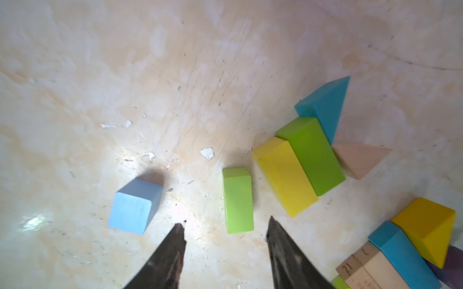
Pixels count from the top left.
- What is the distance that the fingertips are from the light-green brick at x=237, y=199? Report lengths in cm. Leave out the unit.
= 5.1
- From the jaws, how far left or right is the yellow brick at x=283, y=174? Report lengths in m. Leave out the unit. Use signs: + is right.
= +0.049
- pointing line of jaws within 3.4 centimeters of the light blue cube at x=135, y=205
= no
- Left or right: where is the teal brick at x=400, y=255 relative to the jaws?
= right
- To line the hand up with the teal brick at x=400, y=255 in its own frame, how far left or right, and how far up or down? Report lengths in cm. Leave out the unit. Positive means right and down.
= (+18.7, +9.4)
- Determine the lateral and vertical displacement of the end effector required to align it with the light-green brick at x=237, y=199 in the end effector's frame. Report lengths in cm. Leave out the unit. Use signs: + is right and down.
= (+1.0, +2.3)
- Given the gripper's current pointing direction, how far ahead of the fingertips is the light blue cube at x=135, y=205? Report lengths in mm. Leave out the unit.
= 34
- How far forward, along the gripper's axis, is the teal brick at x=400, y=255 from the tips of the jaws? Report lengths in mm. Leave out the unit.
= 43
